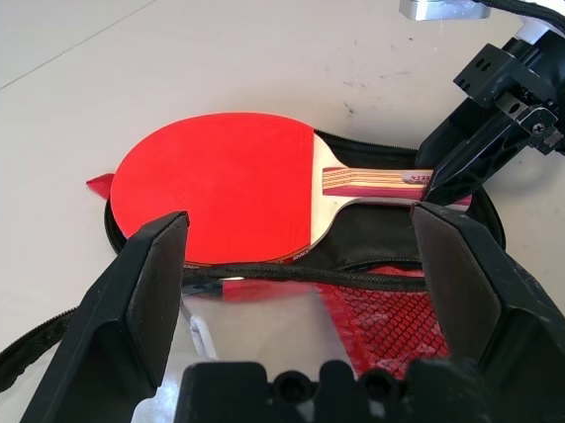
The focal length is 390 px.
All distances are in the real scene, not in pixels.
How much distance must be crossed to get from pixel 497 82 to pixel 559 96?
0.117 feet

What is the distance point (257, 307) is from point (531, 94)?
209 millimetres

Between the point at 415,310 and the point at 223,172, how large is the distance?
0.557 ft

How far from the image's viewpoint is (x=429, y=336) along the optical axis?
22.4cm

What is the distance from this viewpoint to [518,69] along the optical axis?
8.75 inches

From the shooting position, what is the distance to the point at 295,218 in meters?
0.28

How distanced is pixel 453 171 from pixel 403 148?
83 mm

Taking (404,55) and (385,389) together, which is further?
(404,55)

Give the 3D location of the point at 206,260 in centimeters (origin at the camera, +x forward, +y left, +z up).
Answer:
(25.9, 5.1, -3.3)

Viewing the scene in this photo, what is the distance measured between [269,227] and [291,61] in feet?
0.92

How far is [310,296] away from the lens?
0.26m

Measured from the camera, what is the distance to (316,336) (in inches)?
9.58

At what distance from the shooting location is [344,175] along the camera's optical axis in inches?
11.62

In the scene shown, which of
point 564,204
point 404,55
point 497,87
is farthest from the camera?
point 404,55

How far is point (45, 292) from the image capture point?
265 millimetres

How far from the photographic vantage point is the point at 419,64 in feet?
1.55

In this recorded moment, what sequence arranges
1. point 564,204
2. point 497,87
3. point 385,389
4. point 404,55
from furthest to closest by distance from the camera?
point 404,55 → point 564,204 → point 497,87 → point 385,389

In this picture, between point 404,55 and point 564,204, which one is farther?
point 404,55

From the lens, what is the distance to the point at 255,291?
26.3 cm

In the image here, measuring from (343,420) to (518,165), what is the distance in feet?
1.20

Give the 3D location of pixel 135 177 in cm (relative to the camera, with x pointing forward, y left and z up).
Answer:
(30.1, 11.5, 2.7)

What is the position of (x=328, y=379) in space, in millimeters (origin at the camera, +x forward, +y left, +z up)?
(67, -8, -29)

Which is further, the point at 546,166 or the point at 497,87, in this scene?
the point at 546,166
